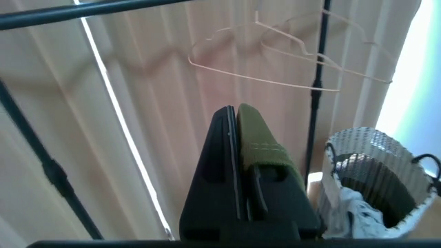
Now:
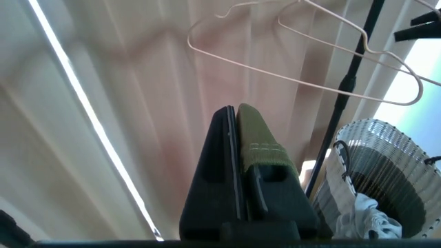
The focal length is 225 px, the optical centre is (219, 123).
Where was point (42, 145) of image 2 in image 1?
[84, 134]
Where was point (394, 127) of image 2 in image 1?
[384, 133]
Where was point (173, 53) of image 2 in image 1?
[178, 68]
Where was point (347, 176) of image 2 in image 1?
[334, 173]
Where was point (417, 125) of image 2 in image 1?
[414, 133]
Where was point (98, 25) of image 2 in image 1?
[127, 49]
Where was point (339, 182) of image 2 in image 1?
[329, 180]
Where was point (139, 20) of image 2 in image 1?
[154, 45]
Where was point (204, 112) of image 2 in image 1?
[205, 116]
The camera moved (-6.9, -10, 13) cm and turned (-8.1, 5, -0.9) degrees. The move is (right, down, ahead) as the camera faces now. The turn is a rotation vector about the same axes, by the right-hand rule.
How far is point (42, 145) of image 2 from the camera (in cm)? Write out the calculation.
Match in image 1: (84, 134)
Lens distortion: small
Without the rotation = (84, 134) rotated by (8.1, -5, 0.9) degrees = (55, 99)
Disparity in y = 99 - 145 = -46 px
Pixels from centre = 99 - 123 = -24 px
Depth = (focal length · move down - pixels from centre · move ahead) / disparity = (225 · (-10) - (-24) · 13) / (-46) = (-2250 - (-312)) / (-46) = -1938 / (-46) = 42.1 cm
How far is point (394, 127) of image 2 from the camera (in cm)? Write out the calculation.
Match in image 1: (384, 133)
Lens distortion: small
Without the rotation = (384, 133) rotated by (8.1, -5, 0.9) degrees = (356, 104)
Disparity in x = 356 - 394 = -38 px
Pixels from centre = 356 - 219 = 137 px
Depth = (focal length · move right - pixels from centre · move ahead) / disparity = (225 · (-6.9) - 137 · 13) / (-38) = (-1552.5 - 1781) / (-38) = -3333.5 / (-38) = 87.7 cm
